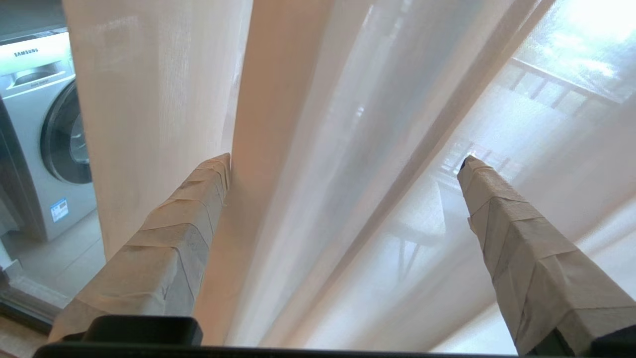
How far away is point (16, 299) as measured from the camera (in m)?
1.06

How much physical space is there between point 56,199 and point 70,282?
1.061 feet

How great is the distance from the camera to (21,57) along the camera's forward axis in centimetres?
87.3

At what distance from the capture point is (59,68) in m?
0.97

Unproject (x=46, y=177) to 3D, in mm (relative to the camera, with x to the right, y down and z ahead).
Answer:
(-934, -14, 1083)

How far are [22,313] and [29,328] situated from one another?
54mm

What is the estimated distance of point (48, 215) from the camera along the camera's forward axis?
1.18m

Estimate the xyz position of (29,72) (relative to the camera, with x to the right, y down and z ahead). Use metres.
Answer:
(-0.826, -0.308, 0.900)

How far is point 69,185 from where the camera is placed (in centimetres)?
118.9

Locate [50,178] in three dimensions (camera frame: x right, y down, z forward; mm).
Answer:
(-936, -9, 1102)

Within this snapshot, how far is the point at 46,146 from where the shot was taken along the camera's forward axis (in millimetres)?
1028

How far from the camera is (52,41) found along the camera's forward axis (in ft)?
3.05

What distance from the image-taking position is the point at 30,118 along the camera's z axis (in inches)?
37.25

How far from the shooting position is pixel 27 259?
1215 millimetres
